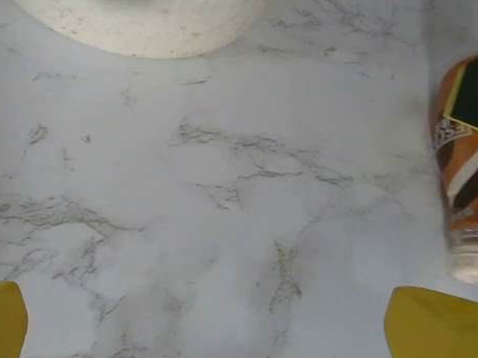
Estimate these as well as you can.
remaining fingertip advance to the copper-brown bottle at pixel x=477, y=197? 15.7 cm
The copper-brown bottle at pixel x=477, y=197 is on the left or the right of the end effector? right
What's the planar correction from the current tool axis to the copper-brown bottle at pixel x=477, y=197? right: 17.7 cm and down: 6.6 cm
